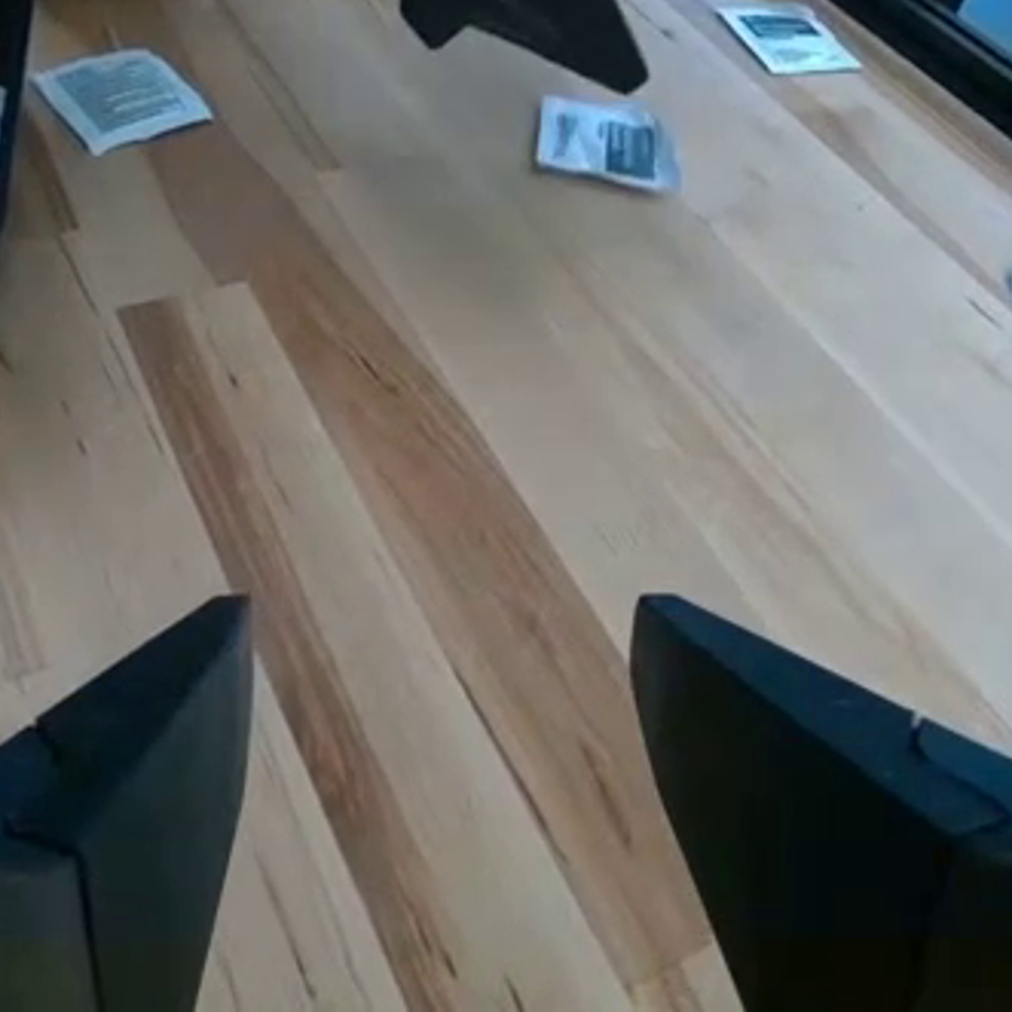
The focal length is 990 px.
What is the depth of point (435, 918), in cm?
21.4
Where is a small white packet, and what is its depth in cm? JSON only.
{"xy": [606, 142], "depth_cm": 40.2}
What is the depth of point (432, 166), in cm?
38.0
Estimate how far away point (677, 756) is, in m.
0.093
